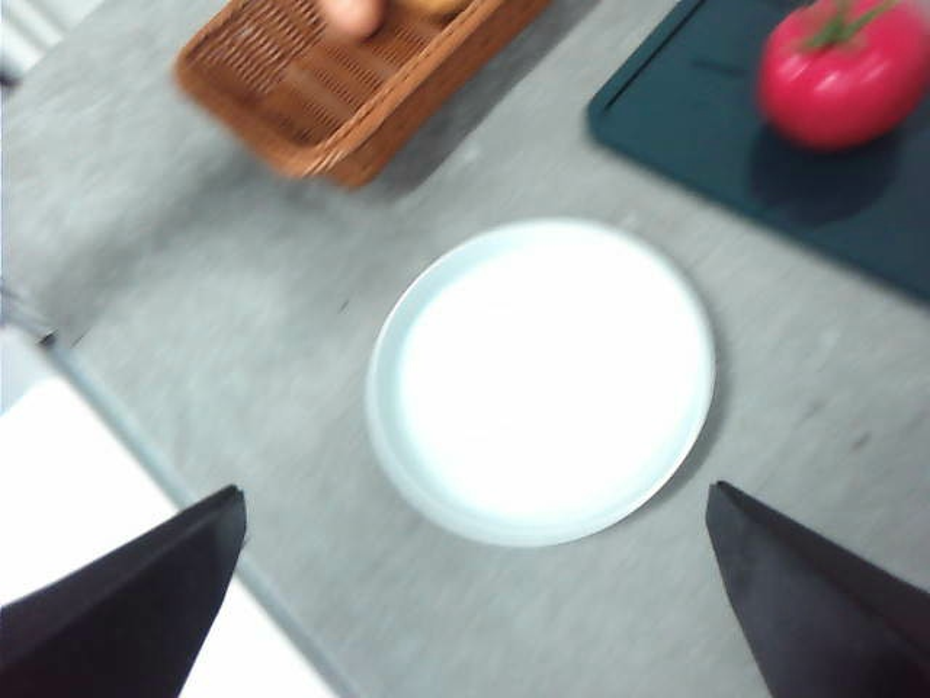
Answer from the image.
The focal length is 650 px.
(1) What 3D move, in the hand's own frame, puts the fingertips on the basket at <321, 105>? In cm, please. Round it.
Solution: The TCP reaches the basket at <321, 105> after a tool-frame translation of 12 centimetres to the left, 6 centimetres up and 43 centimetres forward.
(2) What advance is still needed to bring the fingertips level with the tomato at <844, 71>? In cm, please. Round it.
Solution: Projected onto the approach axis, the distance from the fingertips to the tomato at <844, 71> comes to 24 centimetres.
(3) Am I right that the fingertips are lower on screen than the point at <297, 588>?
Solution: No.
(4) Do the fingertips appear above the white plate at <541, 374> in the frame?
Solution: No.
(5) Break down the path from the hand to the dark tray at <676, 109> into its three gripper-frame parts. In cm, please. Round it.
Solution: The arm brings its fingertips to the dark tray at <676, 109> by translating the gripper 12 centimetres to the right, 6 centimetres up and 33 centimetres forward.
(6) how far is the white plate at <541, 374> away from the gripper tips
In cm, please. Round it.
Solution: From the end effector fingertips to the white plate at <541, 374> it is 24 centimetres.
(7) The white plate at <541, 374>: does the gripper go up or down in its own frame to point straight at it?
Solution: For pointing at the white plate at <541, 374>, the required vertical shift in the tool frame is down.
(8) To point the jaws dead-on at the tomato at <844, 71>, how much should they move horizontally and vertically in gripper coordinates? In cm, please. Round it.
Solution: To center the tomato at <844, 71> on the tool axis, the gripper moves 18 centimetres to the right and 8 centimetres up.
